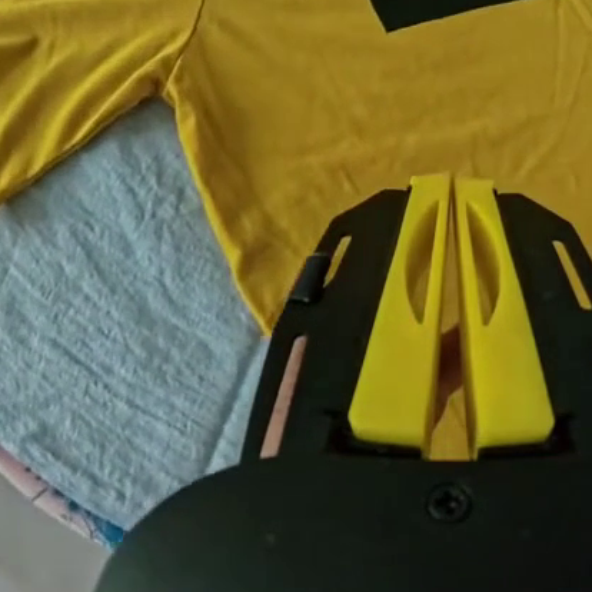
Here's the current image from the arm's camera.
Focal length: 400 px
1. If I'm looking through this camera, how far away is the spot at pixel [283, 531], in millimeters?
The depth is 56 mm.
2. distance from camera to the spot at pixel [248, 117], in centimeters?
About 26.4 cm.
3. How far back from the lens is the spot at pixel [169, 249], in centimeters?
27.5 cm from the camera.
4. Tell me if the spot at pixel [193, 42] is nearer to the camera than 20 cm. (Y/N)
N
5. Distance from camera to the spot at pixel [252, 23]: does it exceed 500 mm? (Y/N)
N
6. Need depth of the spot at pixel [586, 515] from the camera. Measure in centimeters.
4.4 cm, roughly.
